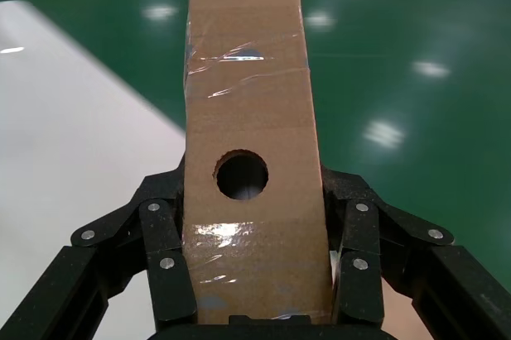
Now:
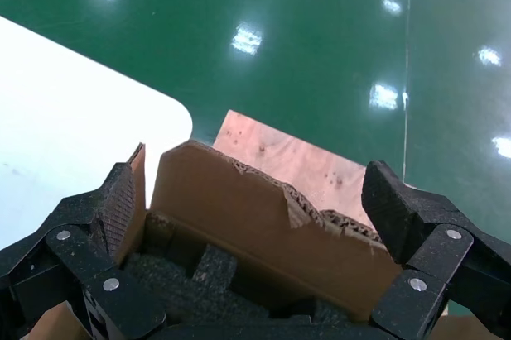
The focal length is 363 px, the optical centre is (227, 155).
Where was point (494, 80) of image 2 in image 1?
out of view
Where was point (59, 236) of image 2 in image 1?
on the gripper
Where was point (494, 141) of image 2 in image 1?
out of view
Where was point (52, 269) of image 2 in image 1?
on the gripper
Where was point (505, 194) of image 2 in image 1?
out of view
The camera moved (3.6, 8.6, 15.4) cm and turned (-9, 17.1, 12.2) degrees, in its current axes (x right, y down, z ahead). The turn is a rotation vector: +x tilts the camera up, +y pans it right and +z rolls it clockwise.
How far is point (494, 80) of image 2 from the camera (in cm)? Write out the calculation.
Match in image 1: out of view, so can't triangulate
Depth by eye ≈ 63.2 cm
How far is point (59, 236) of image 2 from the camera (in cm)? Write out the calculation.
Match in image 1: it moves with the camera, so can't triangulate
Depth by eye ≈ 9.9 cm
